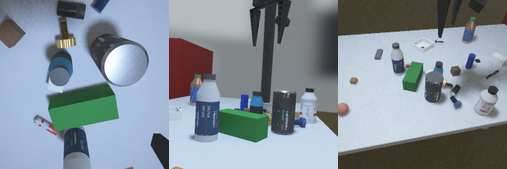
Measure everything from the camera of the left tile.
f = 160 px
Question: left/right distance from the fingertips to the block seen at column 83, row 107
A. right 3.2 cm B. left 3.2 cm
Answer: A. right 3.2 cm

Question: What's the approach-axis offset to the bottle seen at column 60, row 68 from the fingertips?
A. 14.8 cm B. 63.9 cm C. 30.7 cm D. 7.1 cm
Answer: A. 14.8 cm

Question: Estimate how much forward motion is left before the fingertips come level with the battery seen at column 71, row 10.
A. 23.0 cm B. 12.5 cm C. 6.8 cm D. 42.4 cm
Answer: A. 23.0 cm

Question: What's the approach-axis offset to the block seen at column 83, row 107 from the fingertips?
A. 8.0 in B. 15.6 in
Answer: A. 8.0 in

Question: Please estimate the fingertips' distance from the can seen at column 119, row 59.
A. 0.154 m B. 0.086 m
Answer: A. 0.154 m

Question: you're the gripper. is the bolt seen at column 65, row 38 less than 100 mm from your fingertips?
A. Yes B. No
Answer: B. No

